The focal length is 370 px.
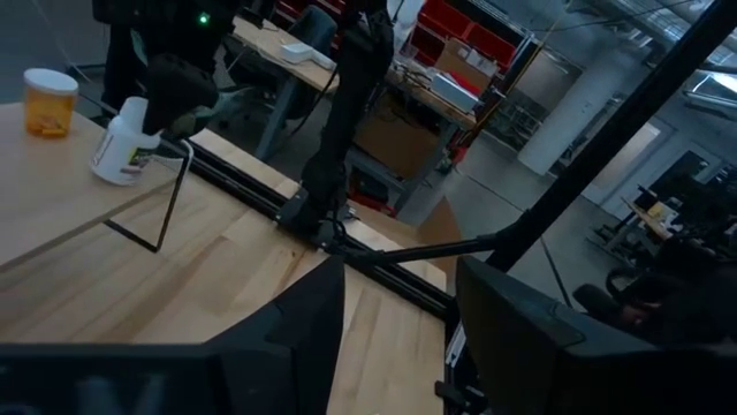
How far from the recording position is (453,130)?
8.311 feet

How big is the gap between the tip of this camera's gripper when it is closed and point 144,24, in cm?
37.6

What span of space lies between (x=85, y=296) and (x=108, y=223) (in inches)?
5.65

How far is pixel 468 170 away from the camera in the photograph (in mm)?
5100

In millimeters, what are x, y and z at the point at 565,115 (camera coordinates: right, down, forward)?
(2930, -1427, 5567)

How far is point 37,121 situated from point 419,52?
328.3cm

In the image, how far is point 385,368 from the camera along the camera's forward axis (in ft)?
2.045

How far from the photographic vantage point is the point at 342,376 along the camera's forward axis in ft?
1.865

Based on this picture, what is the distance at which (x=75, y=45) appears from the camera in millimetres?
2786

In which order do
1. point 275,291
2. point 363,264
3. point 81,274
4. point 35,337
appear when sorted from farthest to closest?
point 363,264 > point 275,291 > point 81,274 > point 35,337

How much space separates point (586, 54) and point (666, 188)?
2.263 meters

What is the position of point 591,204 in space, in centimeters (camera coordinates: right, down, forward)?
(352.9, -10.0, 593.3)

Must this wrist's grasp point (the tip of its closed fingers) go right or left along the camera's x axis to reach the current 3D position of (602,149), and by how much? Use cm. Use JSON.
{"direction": "right", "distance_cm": 36.8}

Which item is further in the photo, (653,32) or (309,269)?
(653,32)

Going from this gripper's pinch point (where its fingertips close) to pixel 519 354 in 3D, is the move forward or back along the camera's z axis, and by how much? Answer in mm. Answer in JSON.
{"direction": "back", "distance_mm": 38}

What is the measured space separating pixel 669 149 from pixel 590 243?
1818mm

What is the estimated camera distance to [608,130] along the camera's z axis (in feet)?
1.948

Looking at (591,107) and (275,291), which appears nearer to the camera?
(275,291)

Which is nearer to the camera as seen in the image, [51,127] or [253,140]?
[51,127]

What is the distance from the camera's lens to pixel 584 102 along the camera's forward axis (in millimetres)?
5461

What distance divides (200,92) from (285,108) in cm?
235.0

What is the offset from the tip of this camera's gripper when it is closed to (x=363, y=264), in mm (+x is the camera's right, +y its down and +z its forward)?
(-27, 95, 687)

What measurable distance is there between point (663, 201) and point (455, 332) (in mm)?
6061

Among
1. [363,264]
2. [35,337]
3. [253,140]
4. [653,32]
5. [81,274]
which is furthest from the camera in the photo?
[653,32]

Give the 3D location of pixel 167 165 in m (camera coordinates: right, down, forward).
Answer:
(-0.352, -0.079, 0.641)

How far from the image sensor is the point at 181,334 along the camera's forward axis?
490 millimetres

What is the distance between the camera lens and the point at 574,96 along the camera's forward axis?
5477 mm
